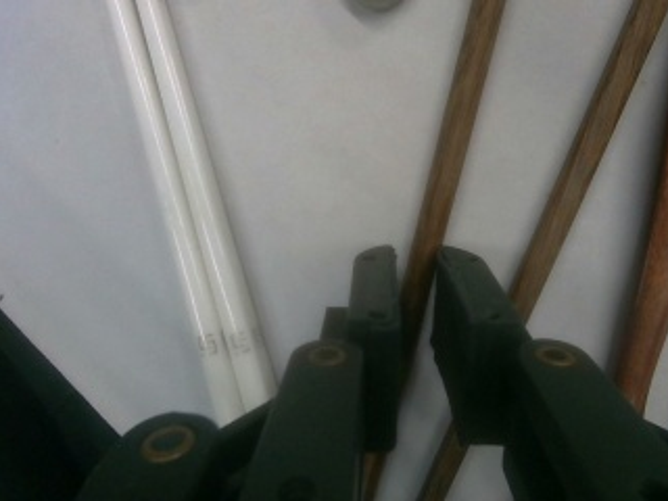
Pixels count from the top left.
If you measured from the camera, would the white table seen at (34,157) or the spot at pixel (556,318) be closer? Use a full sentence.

Checking the white table seen at (34,157) against the spot at pixel (556,318), the one with less depth is the spot at pixel (556,318).

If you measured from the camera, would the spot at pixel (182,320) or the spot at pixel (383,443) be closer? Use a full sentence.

Checking the spot at pixel (182,320) against the spot at pixel (383,443), the one with less depth is the spot at pixel (383,443).

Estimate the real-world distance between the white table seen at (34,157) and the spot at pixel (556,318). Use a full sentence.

Taking depth into account, the white table seen at (34,157) and the spot at pixel (556,318) are 14.1 centimetres apart.

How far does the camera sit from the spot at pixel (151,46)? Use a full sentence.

Relative to the camera, the spot at pixel (151,46) sits at a depth of 12.1 centimetres.

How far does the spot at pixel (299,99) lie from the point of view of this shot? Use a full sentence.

The camera's distance to the spot at pixel (299,99) comes out to 11.4 centimetres.

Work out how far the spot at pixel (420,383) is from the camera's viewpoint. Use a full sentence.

The spot at pixel (420,383) is at a depth of 11.1 centimetres.

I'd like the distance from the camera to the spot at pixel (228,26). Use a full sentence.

The range from the camera to the spot at pixel (228,26) is 11.7 centimetres.

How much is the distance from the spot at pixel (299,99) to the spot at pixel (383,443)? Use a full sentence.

distance from the spot at pixel (299,99) to the spot at pixel (383,443) is roughly 8.2 centimetres

